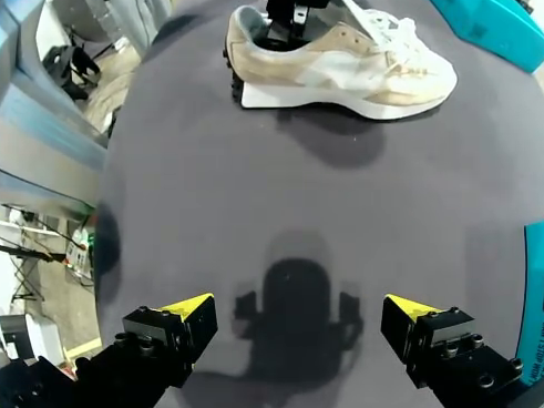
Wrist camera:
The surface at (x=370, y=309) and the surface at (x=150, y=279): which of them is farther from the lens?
the surface at (x=150, y=279)

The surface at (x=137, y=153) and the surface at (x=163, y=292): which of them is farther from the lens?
the surface at (x=137, y=153)

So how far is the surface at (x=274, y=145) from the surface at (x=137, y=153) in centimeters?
approx. 19.5cm

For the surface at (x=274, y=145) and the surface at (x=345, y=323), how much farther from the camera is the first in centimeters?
approx. 5.2cm

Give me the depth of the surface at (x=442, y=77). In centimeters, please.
approx. 19.7cm

